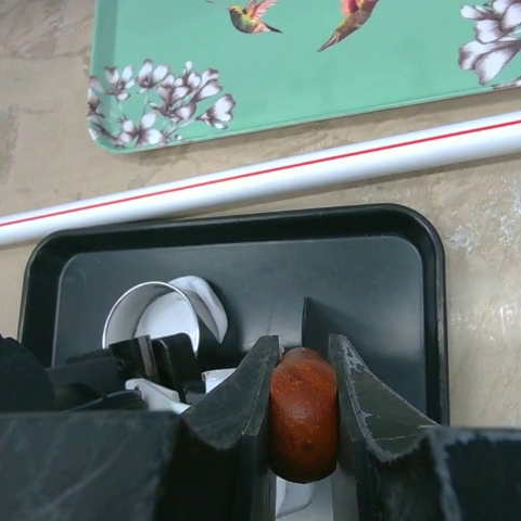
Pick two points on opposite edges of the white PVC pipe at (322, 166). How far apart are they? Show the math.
Physical span ≈ 2.6 cm
Opposite edges: (320, 151), (327, 187)
Span in pixels = √((327 − 320)² + (187 − 151)²) = 37 px
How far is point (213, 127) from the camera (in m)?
0.381
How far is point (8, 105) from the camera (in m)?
0.471
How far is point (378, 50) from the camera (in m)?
0.345
